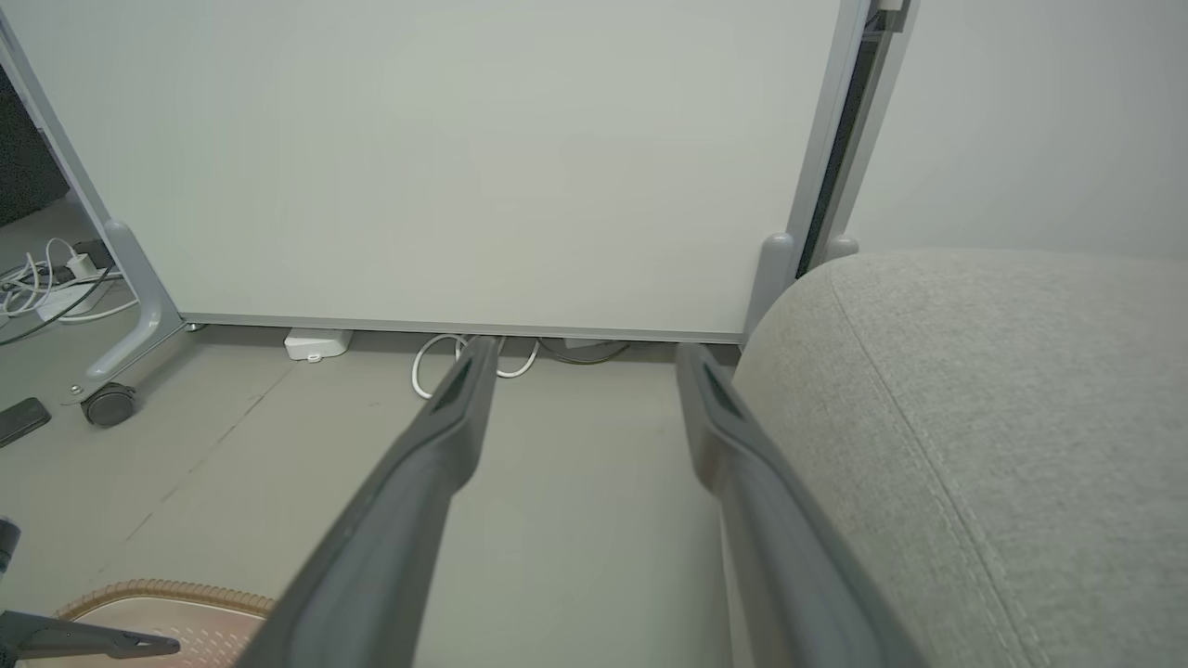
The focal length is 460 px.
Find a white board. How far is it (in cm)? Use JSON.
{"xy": [464, 140], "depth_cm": 55.2}
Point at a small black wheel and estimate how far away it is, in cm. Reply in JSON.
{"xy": [108, 406], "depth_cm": 63.8}
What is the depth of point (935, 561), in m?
0.159
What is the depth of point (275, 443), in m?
0.624
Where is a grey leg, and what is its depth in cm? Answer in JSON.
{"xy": [146, 294], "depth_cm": 71.2}
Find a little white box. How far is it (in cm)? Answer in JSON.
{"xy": [316, 342], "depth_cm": 76.7}
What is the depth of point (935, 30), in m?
0.447
